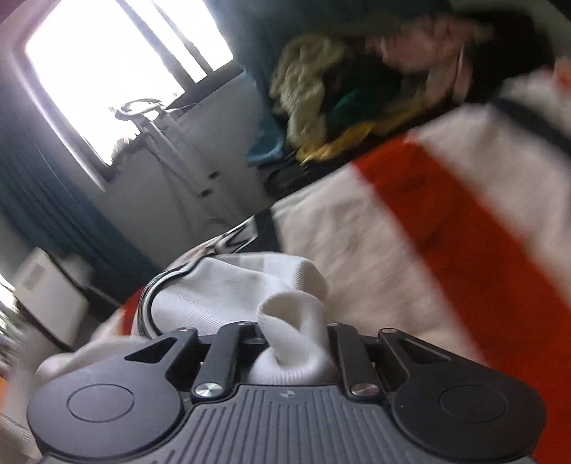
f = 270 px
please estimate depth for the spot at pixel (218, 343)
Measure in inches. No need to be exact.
Around 3 in.
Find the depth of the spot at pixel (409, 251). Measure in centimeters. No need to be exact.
Around 19 cm.
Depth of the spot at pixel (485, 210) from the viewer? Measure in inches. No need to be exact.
Around 7 in.
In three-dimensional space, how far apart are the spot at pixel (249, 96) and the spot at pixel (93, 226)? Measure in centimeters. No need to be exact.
Around 114 cm.
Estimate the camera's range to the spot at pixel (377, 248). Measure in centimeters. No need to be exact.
Around 22 cm.
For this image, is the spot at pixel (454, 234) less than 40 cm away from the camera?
Yes.
